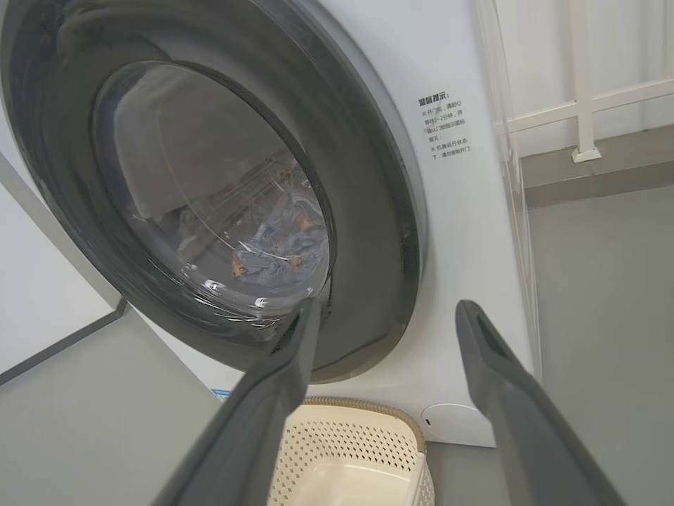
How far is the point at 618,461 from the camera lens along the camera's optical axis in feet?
1.214

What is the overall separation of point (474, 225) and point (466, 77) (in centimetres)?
11.2

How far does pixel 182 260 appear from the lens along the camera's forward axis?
478 mm

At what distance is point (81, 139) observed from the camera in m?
0.386

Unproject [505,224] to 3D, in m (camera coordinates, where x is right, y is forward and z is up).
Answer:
(0.135, 0.260, 0.023)

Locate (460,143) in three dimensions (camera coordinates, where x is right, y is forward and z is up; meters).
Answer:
(0.091, 0.241, 0.080)

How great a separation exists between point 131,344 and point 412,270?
1269 mm

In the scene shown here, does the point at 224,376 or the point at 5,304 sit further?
the point at 5,304

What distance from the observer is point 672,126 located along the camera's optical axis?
80.9 centimetres

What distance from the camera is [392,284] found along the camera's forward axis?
0.285 metres

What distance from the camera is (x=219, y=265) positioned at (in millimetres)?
495

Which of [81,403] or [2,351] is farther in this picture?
[2,351]

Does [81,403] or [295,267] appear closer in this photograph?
[295,267]

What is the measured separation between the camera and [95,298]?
5.150 feet

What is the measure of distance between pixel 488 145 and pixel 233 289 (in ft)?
1.222

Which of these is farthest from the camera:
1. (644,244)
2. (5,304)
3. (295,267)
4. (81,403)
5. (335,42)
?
(5,304)

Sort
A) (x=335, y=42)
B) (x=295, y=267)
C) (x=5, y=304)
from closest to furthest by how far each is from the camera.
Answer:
1. (x=335, y=42)
2. (x=295, y=267)
3. (x=5, y=304)

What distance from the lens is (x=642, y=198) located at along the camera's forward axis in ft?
2.478

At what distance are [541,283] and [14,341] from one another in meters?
1.868

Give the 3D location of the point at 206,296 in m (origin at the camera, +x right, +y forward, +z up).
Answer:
(-0.169, 0.473, -0.057)

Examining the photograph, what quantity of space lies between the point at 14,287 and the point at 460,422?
5.599 feet

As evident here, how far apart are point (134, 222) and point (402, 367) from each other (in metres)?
0.381

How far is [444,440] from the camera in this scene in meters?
0.456
